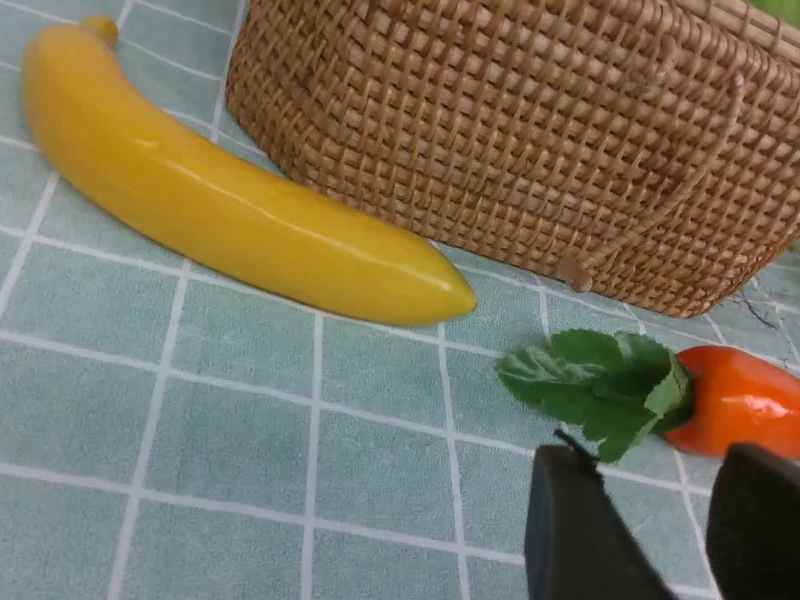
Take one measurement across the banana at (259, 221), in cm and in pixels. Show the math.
Real size ≈ 17.1 cm
Edge pixels: (24, 56), (406, 324)
Size in pixels = √((406 − 24)² + (324 − 56)²) = 467 px
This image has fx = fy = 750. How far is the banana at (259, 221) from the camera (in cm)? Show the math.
Depth = focal length × real size / size in pixels = 750 × 17.1 / 467 = 27.5 cm
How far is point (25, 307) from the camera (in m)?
0.234
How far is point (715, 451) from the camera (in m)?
0.283
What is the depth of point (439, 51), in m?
0.249
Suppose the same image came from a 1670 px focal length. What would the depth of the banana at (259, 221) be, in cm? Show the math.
Depth = focal length × real size / size in pixels = 1670 × 17.1 / 467 = 61.1 cm
